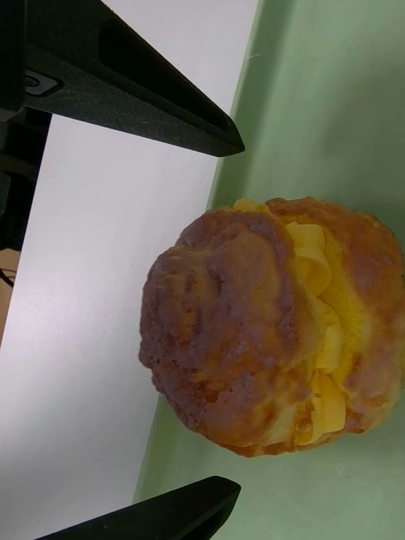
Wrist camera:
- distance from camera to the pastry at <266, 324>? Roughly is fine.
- Looks like 10 cm.
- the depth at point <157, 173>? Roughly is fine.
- 20 cm or so.
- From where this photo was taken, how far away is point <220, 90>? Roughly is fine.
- The depth is 18 cm.
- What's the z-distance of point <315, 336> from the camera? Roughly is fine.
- It's about 10 cm away.
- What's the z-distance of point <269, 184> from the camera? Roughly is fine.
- 16 cm, roughly.
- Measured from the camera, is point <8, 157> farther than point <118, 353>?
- yes
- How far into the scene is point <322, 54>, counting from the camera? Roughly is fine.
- It's roughly 15 cm from the lens.
